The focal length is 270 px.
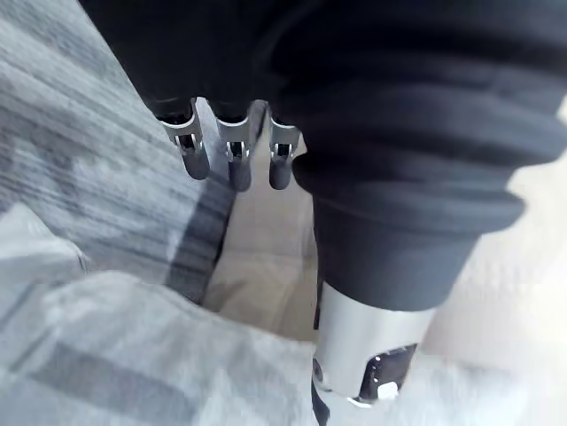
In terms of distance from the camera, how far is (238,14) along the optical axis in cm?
5.6

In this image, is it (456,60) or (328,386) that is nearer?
(456,60)

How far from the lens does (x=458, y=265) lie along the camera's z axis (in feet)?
0.224

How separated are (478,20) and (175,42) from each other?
0.211ft

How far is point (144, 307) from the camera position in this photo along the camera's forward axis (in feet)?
0.871

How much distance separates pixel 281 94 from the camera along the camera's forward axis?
69 mm

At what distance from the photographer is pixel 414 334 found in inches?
3.16

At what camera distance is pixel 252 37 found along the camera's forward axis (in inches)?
2.38

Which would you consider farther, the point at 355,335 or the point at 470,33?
the point at 355,335

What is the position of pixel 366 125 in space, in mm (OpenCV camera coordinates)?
(15, -19, 54)

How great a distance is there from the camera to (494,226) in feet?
0.203

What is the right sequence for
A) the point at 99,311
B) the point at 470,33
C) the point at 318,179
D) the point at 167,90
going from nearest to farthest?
the point at 470,33, the point at 318,179, the point at 167,90, the point at 99,311

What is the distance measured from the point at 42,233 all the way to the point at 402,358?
0.294 meters

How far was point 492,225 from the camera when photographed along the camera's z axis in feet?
0.200

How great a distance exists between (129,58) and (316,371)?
0.112 m

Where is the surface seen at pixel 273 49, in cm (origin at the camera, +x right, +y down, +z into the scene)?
(-0.4, -3.9, 6.0)

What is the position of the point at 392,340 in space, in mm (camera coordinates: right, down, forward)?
(29, 34, 77)

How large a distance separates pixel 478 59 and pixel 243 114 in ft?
0.310

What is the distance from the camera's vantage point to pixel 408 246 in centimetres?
6.2

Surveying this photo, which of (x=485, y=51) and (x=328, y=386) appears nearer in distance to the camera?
(x=485, y=51)

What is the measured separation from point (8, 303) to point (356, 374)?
279mm

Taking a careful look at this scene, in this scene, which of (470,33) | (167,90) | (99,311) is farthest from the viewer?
(99,311)

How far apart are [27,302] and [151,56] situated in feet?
0.846
